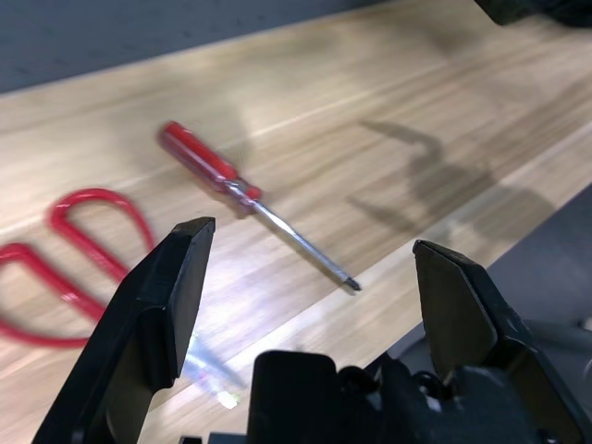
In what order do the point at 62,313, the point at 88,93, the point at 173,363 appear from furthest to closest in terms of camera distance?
1. the point at 88,93
2. the point at 62,313
3. the point at 173,363

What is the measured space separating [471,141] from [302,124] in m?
0.159

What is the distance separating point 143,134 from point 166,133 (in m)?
0.038

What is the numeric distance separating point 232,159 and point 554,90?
358 mm

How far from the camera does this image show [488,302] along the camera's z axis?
0.085 m

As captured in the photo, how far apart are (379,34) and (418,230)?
0.223m

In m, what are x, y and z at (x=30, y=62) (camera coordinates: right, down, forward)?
(-0.175, -0.111, 0.240)

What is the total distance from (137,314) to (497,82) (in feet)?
1.385

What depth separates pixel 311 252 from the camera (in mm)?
258

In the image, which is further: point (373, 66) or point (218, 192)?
point (373, 66)

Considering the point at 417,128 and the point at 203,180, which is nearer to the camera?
the point at 203,180

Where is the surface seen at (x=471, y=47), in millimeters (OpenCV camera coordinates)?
(196, -197, 390)

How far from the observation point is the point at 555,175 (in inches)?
13.16

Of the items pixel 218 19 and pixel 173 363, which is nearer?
pixel 173 363

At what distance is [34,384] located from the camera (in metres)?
0.196

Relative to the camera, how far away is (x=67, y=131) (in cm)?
26.8

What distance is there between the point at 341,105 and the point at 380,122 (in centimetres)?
3.8

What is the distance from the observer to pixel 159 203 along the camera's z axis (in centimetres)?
25.7

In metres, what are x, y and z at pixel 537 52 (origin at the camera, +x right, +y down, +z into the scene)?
(0.281, -0.201, 0.407)

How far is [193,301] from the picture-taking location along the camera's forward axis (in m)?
0.102

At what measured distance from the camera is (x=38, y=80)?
253 millimetres

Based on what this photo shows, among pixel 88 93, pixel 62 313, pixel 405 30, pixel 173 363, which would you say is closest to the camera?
pixel 173 363

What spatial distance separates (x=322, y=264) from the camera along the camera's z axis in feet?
0.844
